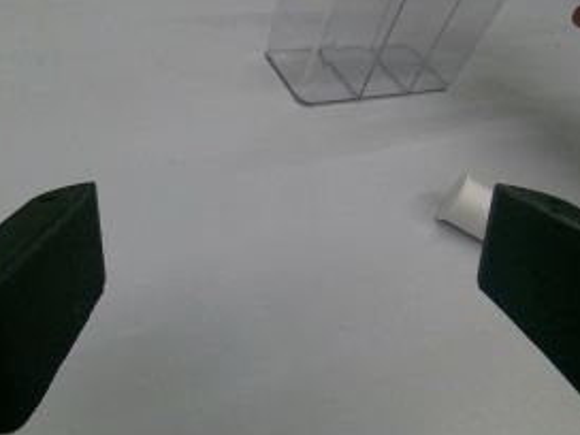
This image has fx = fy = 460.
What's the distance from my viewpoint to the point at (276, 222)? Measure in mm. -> about 219 mm
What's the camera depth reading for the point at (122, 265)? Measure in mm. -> about 184 mm
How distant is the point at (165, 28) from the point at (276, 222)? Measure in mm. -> about 169 mm
